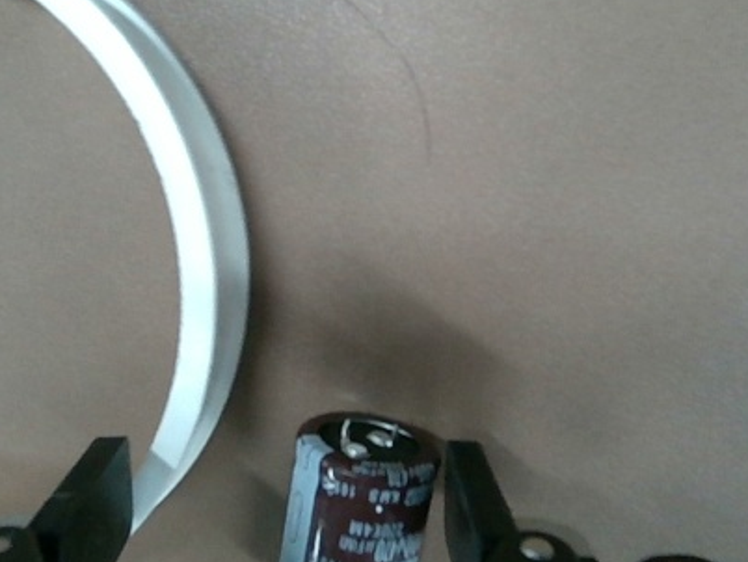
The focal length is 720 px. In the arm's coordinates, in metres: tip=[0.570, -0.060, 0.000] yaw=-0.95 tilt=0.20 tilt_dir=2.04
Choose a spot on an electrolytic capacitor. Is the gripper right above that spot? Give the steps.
Electrolytic capacitor: pixel (356, 540)
Where the gripper would land: (293, 483)
Error right in the image ≈ 0.020 m
Error up in the image ≈ 0.003 m
Image right, in the arm's axes = (cos(yaw), sin(yaw)) = (cos(-0.95), sin(-0.95)) = (0.582, -0.813)
Image up, in the arm's axes = (-sin(yaw), cos(yaw)) = (0.813, 0.582)
Move = error right × image right + error up × image up = 0.020 × (0.582, -0.813) + 0.003 × (0.813, 0.582) = (0.014, -0.015) m
New position = tip + move = (0.570, -0.060) + (0.014, -0.015) = (0.584, -0.075) m
Distance to move = √(0.014² + (-0.015)²) = 0.021 m
Lined up (within 0.02 m)? 0.021 ≥ 0.02, so no
